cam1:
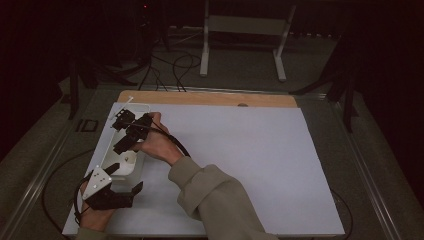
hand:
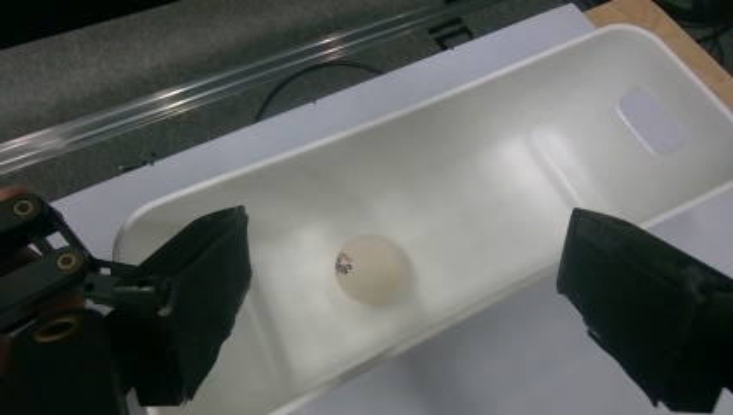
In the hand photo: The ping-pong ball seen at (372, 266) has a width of 51 millimetres.
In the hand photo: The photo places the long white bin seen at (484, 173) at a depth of 269 millimetres.
